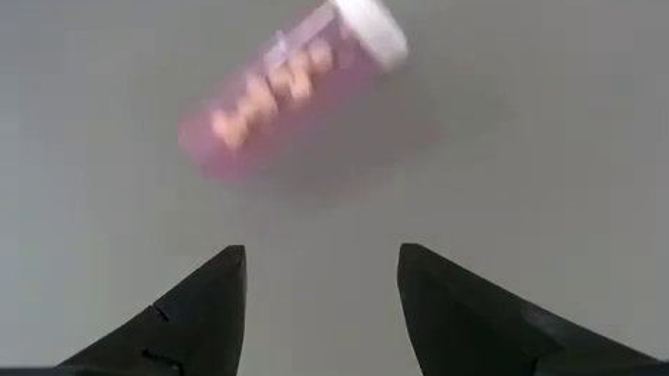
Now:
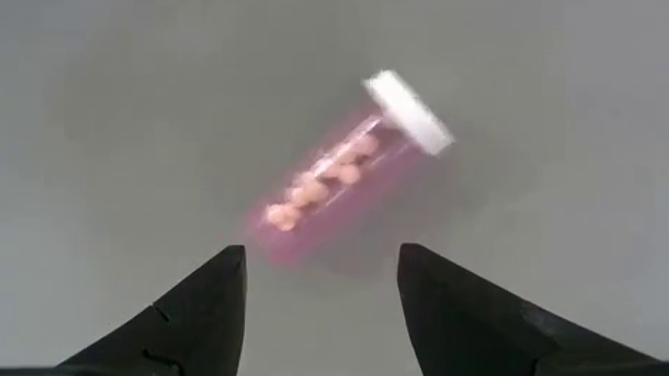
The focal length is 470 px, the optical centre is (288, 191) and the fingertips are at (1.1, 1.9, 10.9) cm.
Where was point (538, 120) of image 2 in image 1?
[511, 31]
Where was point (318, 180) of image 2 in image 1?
[265, 85]
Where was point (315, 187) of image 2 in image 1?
[262, 93]
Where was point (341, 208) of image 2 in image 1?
[289, 121]
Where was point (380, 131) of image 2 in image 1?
[332, 32]
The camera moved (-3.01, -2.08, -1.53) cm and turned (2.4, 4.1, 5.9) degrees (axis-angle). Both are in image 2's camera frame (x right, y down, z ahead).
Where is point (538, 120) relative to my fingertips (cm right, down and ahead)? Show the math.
In image 1: (511, 31)
Lens distortion: small
Without the rotation = (511, 31) rotated by (-2.4, -4.1, -5.9) degrees = (453, 38)
Disparity in x = 453 − 538 = -85 px
Pixels from centre = 453 − 288 = 165 px
Depth = (focal length × move right − pixels from centre × move ahead) ÷ disparity = (470 × (-3.01) − 165 × (-1.53)) ÷ (-85) = (-1414.7 − (-252.45)) ÷ (-85) = -1162.25 ÷ (-85) = 13.7 cm
Right of the camera = (x − centre x) × depth ÷ focal length = (538 − 288) × 13.7 ÷ 470 = 7.3 cm
Down from the camera = (y − centre y) × depth ÷ focal length = (120 − 191) × 13.7 ÷ 470 = -2.1 cm
From the fingertips = (right, down, depth) − fingertips = (7.3, -2.1, 13.7) − (1.1, 1.9, 10.9) = (6.2, -4.0, 2.8) cm
Between the fingers? no
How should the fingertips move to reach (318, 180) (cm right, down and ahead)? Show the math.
In image 1: (265, 85)
Lens distortion: small
Without the rotation = (265, 85) rotated by (-2.4, -4.1, -5.9) degrees = (222, 109)
Disparity in x = 222 − 318 = -96 px
Pixels from centre = 222 − 288 = -66 px
Depth = (focal length × move right − pixels from centre × move ahead) ÷ disparity = (470 × (-3.01) − (-66) × (-1.53)) ÷ (-96) = (-1414.7 − 100.98) ÷ (-96) = -1515.68 ÷ (-96) = 15.8 cm
Right of the camera = (x − centre x) × depth ÷ focal length = (318 − 288) × 15.8 ÷ 470 = 1.0 cm
Down from the camera = (y − centre y) × depth ÷ focal length = (180 − 191) × 15.8 ÷ 470 = -0.4 cm
From the fingertips = (right, down, depth) − fingertips = (1.0, -0.4, 15.8) − (1.1, 1.9, 10.9) = (-0.1, -2.3, 4.9) cm
Between the fingers? no
